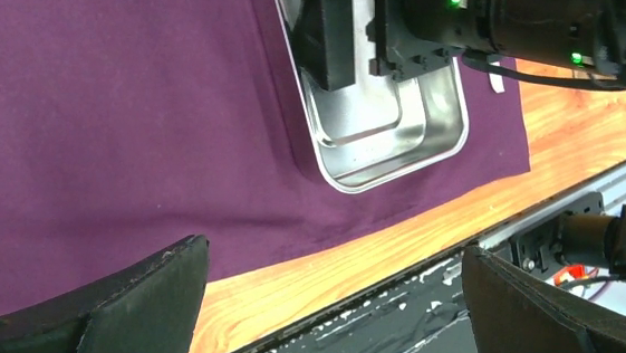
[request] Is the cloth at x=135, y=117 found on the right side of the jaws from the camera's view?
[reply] No.
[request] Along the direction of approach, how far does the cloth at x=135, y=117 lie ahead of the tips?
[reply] Roughly 5.0 inches.
